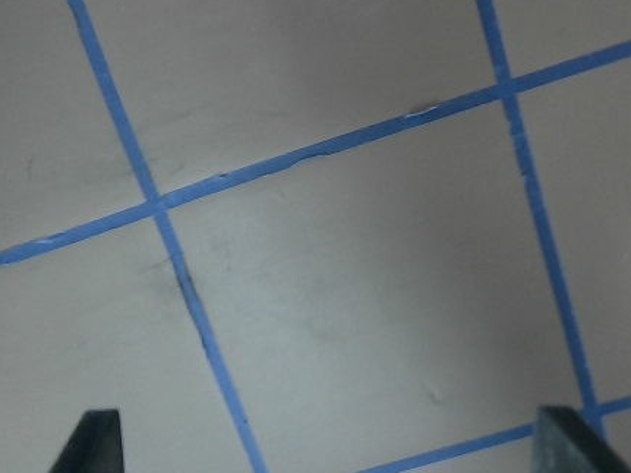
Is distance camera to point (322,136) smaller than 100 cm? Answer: yes
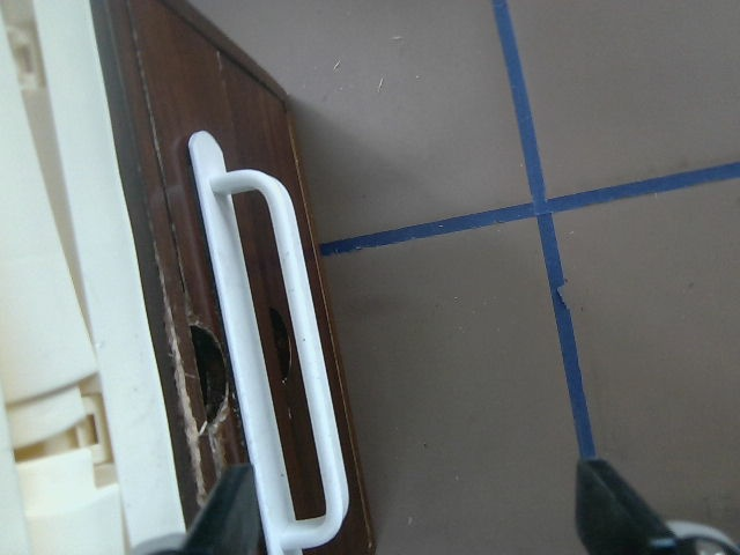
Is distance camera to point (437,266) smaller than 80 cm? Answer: yes
